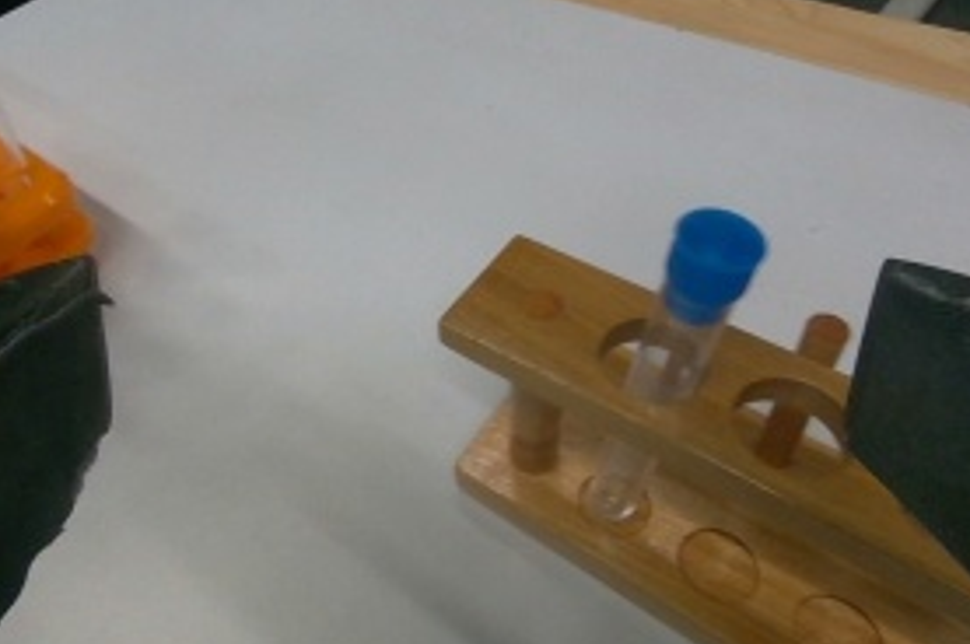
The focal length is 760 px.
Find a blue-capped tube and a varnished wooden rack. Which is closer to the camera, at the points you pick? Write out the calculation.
Blue-capped tube: pixel (716, 253), depth ≈ 13.6 cm
Varnished wooden rack: pixel (779, 558), depth ≈ 19.8 cm
Compare the depths: 13.6 < 19.8
Closer to the camera: blue-capped tube
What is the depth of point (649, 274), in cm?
29.1
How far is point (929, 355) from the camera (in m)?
0.074
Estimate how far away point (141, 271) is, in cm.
32.6
